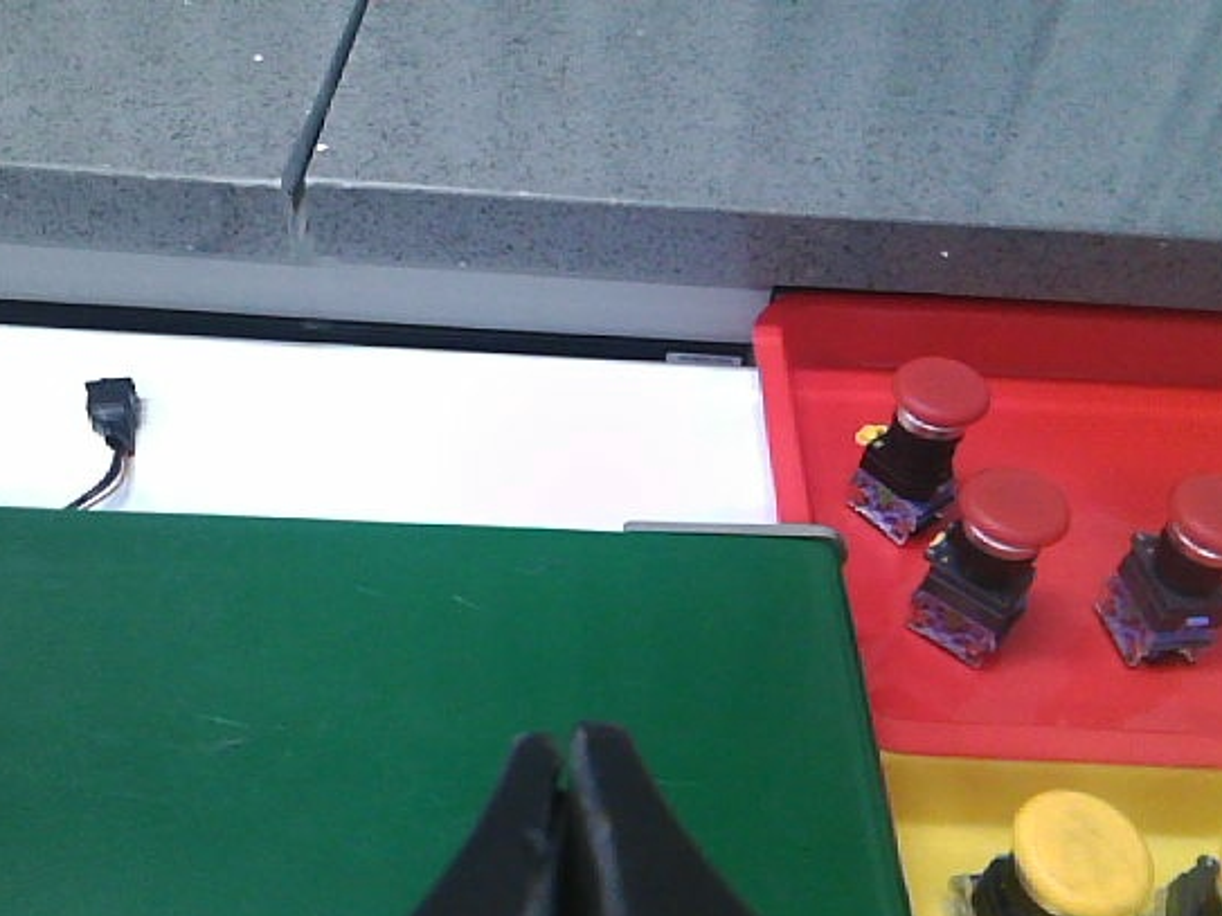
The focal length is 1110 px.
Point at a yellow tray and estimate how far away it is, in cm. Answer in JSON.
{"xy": [957, 804], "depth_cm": 38.9}
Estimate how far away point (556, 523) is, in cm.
48.3
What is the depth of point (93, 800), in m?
0.316
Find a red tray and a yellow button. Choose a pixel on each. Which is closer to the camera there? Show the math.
Red tray: pixel (1121, 403), depth ≈ 54.4 cm
Yellow button: pixel (1081, 856), depth ≈ 30.6 cm
Comparison: 30.6 < 54.4
Closer to the camera: yellow button
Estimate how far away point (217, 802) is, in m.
0.317
